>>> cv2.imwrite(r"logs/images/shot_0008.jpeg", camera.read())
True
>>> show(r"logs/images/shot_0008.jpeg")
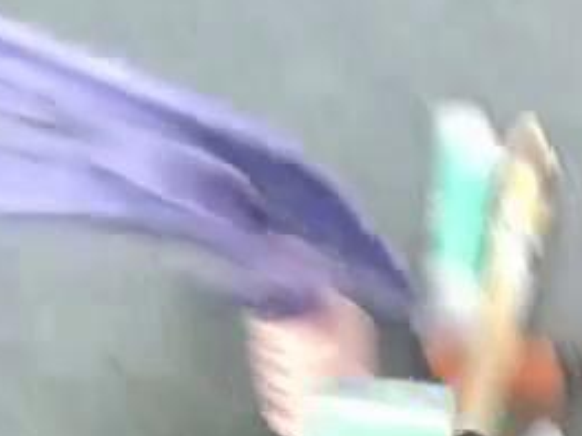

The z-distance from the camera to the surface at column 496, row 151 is 38 cm.
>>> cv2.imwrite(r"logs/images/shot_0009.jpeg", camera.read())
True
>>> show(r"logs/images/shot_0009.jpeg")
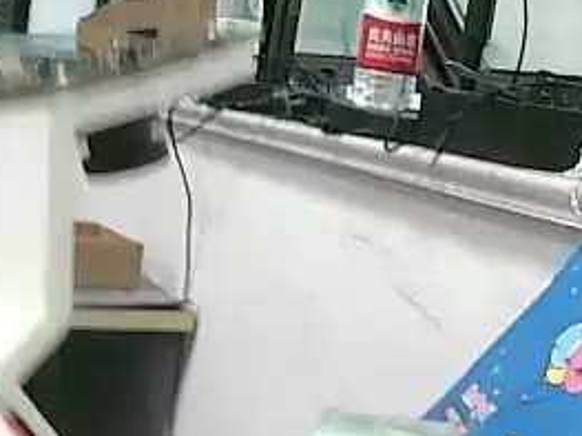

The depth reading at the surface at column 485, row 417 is 63 cm.
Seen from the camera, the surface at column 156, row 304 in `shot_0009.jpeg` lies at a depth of 133 cm.
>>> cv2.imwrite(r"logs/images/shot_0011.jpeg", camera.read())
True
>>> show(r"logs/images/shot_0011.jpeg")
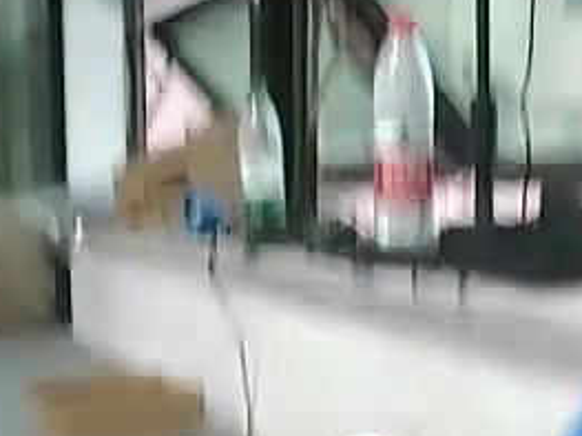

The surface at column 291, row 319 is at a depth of 127 cm.
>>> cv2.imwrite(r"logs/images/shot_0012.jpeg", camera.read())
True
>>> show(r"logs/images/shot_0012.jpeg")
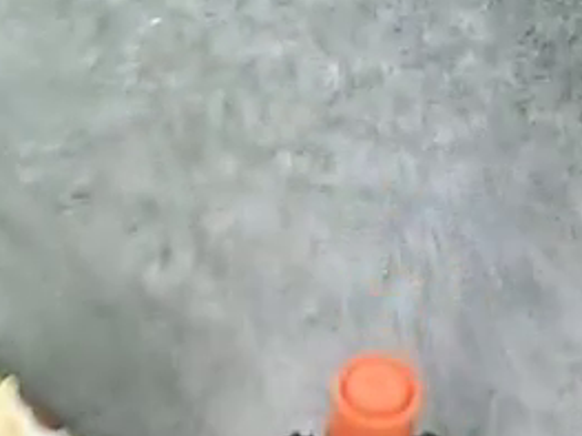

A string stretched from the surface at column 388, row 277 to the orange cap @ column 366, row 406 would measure 12 cm.
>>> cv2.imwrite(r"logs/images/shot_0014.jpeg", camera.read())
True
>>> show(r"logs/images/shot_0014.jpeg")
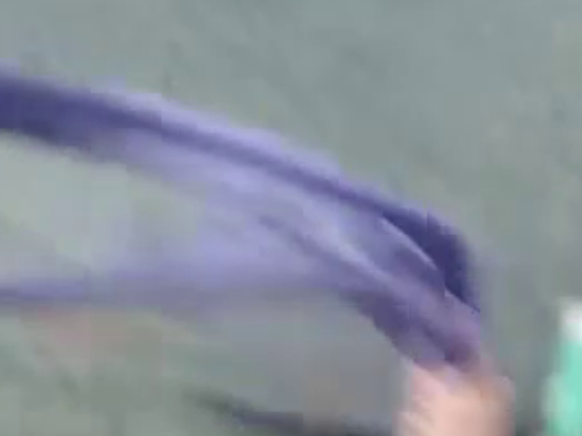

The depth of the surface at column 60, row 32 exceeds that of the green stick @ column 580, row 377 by 17 cm.
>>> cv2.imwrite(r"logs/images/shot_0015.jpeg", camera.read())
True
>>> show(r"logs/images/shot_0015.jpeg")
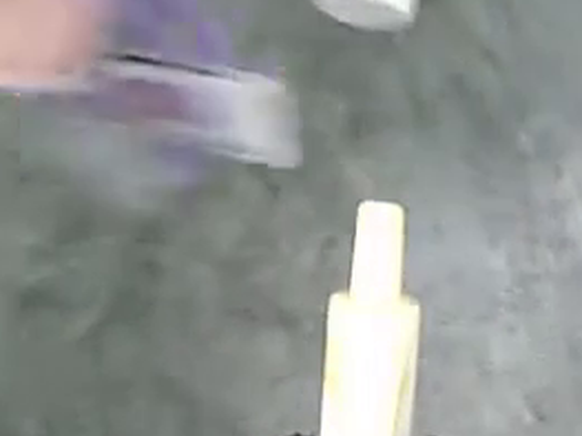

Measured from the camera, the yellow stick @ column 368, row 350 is 12 cm away.
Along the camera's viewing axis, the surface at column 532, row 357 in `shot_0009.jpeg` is 63 cm out.
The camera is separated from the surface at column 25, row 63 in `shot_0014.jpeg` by 49 cm.
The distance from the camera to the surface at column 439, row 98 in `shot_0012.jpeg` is 23 cm.
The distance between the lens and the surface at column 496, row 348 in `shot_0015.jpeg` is 21 cm.
